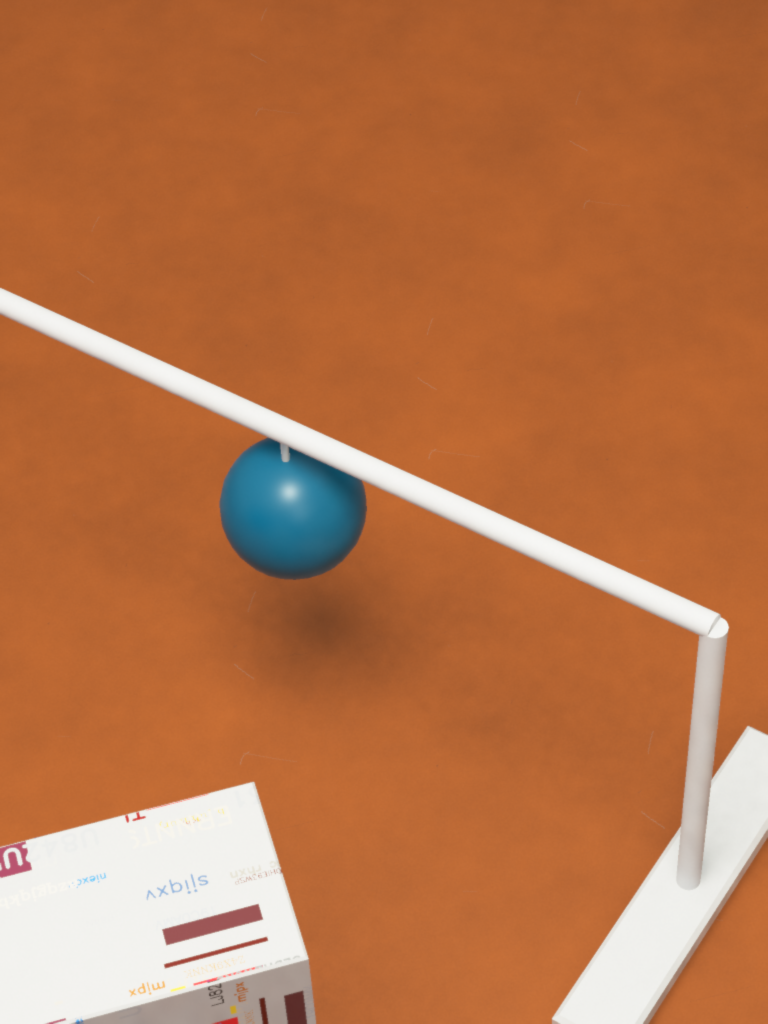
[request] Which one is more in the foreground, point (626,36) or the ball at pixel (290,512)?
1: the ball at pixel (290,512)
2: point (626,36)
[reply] 1
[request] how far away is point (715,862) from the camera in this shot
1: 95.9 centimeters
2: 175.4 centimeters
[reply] 1
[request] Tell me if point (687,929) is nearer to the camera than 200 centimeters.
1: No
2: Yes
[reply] 2
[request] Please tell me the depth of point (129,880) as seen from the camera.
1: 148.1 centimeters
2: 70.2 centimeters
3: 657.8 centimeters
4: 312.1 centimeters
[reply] 2
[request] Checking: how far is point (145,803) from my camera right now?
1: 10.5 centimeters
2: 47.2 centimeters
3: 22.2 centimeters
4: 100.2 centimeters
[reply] 4
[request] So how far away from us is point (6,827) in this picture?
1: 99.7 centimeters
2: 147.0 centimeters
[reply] 1
